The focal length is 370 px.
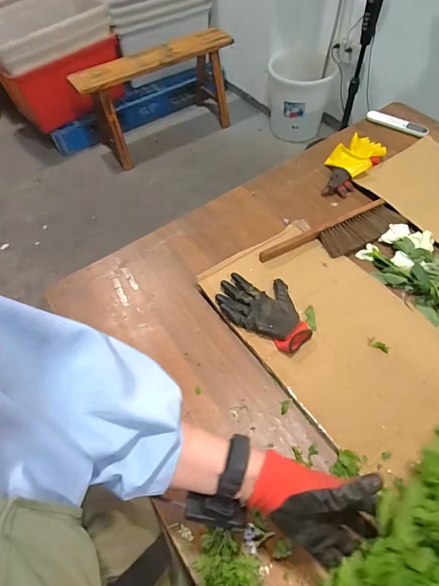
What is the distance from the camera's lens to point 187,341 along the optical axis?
74.1 centimetres

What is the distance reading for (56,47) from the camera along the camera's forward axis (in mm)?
2111

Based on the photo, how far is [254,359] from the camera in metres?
0.71

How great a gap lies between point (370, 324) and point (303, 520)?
437 millimetres

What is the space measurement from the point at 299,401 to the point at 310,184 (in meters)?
0.63

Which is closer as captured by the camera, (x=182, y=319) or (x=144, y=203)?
(x=182, y=319)

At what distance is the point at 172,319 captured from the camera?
768 millimetres

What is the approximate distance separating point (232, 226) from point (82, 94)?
171.4cm

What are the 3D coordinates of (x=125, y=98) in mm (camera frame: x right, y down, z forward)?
(-634, -1306, 2466)

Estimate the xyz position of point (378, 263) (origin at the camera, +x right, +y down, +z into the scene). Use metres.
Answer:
(0.368, -0.067, 0.846)

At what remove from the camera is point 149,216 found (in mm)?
2055

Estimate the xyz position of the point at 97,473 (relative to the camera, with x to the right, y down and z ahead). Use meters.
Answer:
(-0.119, 0.177, 0.358)

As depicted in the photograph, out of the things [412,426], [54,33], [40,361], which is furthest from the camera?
[54,33]

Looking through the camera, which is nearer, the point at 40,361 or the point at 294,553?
the point at 40,361

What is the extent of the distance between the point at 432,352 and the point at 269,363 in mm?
315

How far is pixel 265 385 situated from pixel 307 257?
325 millimetres

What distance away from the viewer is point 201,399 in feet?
2.20

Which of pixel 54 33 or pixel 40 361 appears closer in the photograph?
pixel 40 361

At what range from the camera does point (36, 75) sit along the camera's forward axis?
2172 millimetres

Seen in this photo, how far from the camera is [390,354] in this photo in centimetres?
70.5

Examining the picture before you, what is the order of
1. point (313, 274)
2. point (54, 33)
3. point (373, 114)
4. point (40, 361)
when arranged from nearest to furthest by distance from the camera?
point (40, 361)
point (313, 274)
point (373, 114)
point (54, 33)

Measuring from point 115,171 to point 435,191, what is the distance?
1838mm

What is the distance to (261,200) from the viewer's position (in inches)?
38.49
